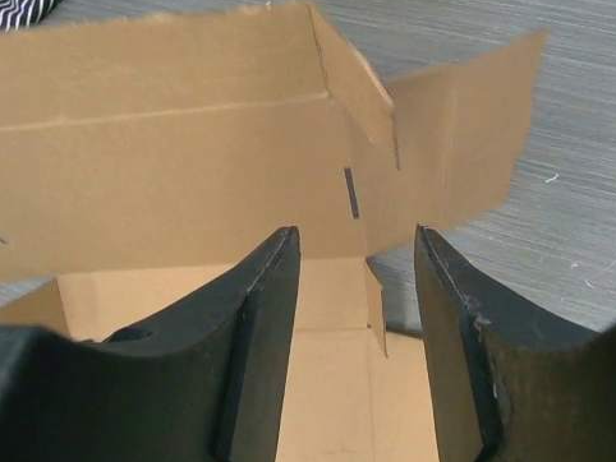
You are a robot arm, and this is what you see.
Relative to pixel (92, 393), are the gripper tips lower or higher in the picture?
The gripper tips are higher in the picture.
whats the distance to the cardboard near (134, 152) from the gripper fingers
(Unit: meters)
I'd put it at 0.186 m.
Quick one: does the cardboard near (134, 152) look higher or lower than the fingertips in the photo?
In the photo, the cardboard near (134, 152) appears higher than the fingertips.
